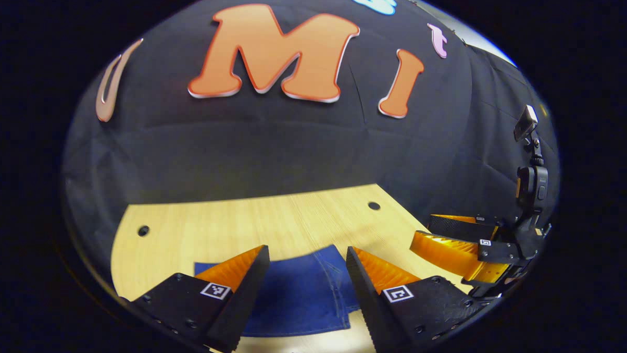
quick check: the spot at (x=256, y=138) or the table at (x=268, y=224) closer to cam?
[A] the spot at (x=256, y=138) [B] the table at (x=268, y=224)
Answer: [A]
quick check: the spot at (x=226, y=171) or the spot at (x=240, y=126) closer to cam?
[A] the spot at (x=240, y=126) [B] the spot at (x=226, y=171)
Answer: [A]
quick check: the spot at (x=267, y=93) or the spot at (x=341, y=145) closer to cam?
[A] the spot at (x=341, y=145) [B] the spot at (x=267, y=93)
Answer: [B]
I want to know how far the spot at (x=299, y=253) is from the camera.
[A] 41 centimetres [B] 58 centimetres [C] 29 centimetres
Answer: [A]
